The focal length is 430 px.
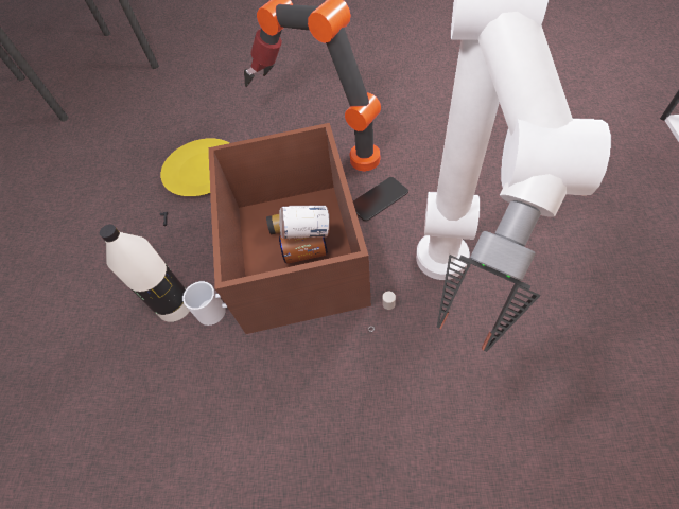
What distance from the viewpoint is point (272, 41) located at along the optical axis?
1.137 metres

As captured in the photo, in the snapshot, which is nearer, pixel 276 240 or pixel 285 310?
pixel 285 310

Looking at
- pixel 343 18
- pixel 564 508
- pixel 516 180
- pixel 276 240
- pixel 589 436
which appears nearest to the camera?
pixel 516 180

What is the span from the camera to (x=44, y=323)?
1.058m

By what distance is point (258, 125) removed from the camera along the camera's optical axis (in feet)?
4.595

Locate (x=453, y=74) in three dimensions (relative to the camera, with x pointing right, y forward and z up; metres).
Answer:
(0.389, 1.460, 0.613)

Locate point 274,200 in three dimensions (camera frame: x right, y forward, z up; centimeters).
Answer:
(-18.5, 121.2, 15.2)

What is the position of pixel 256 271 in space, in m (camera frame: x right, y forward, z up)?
(-0.211, 1.086, -0.044)

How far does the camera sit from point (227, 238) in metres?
0.967

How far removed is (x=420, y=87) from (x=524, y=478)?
117.2 centimetres

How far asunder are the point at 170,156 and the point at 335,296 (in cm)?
76.2

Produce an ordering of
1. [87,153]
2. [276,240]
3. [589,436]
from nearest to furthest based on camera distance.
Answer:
[589,436], [276,240], [87,153]

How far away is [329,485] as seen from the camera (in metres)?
0.813

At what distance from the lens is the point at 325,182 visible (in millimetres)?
1198

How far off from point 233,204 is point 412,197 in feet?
1.587

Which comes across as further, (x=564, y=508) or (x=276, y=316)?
(x=276, y=316)

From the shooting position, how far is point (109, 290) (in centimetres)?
109.7

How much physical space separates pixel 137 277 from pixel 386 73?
3.573ft

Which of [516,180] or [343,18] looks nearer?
[516,180]

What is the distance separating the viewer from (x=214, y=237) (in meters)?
0.883

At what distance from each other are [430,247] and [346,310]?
0.805ft

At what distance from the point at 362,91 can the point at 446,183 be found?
40.6 centimetres

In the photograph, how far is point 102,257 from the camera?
1.157 meters
